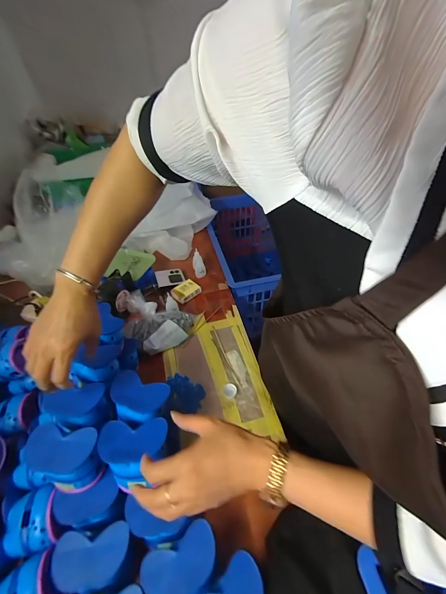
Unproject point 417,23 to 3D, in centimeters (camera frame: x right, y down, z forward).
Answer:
(7.8, -10.9, 10.1)

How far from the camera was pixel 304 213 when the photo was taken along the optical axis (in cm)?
16.5

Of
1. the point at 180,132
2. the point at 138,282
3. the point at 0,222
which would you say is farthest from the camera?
the point at 0,222

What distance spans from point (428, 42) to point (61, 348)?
0.413m

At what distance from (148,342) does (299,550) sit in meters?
0.463

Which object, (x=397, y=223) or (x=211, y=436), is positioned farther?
(x=211, y=436)

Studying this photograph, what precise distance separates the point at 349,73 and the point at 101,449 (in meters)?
0.452

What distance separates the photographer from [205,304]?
773 mm

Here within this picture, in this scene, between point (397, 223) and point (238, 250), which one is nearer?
point (397, 223)

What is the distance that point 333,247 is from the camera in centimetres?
16.0

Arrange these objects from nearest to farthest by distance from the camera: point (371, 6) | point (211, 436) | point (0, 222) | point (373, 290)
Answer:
1. point (371, 6)
2. point (373, 290)
3. point (211, 436)
4. point (0, 222)

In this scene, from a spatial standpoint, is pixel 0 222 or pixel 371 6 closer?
pixel 371 6

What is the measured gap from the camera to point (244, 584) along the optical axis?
316 millimetres

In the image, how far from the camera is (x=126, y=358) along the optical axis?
58.0 centimetres

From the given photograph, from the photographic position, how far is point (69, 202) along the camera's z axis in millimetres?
851

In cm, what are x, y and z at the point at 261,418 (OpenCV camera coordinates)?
(7.8, 25.1, 52.0)

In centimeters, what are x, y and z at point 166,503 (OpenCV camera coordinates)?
(-5.9, 21.8, 26.6)

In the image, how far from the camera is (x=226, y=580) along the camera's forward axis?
0.323 meters

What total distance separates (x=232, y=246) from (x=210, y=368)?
0.916 m

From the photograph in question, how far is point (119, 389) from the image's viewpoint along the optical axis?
40.4 cm

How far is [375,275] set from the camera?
0.138 meters

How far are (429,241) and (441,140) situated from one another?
0.041 m

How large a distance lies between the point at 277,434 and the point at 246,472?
0.264 m
